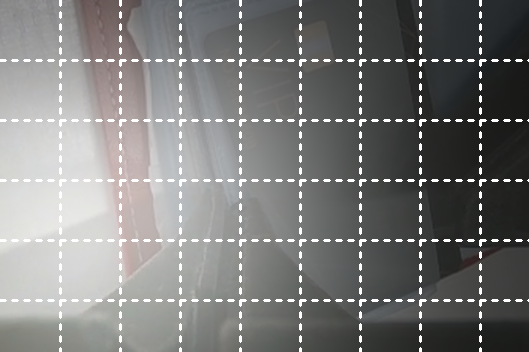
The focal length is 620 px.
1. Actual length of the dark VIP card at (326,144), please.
83mm
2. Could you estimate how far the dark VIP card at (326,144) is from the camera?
154mm
